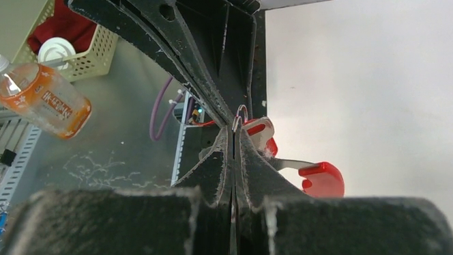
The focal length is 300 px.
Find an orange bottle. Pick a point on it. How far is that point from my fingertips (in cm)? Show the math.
Where the fingertips would meet: at (234, 134), depth ≈ 14.9 cm
Orange bottle: at (36, 94), depth ≈ 51.0 cm
Forward = object depth - fingertip depth = 51.0 - 14.9 = 36.1 cm
Right of the fingertips ≈ -34.9 cm
Down from the fingertips ≈ -2.9 cm
Total distance = √(forward² + right² + down²) = √(36.1² + (-34.9)² + (-2.9)²) = 50.3 cm
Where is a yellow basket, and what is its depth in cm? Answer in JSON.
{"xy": [89, 63], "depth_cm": 65.5}
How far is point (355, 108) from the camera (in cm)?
50.2
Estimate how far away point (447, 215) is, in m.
0.39
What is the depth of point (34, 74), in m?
0.51
